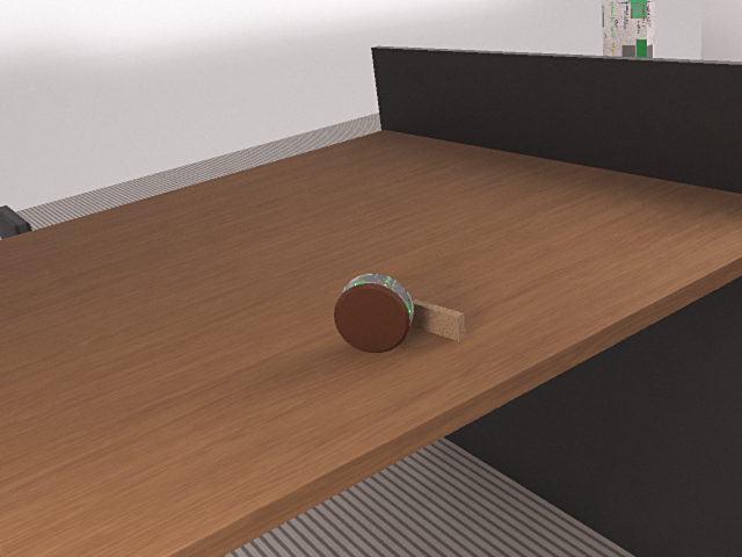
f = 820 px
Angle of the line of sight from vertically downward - 67 degrees
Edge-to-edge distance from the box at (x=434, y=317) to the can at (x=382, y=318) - 2.3 cm
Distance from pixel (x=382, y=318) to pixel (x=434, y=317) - 7.1 cm
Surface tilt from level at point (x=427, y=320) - 90 degrees
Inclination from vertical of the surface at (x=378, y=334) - 0 degrees
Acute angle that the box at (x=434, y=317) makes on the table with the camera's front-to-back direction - 41 degrees
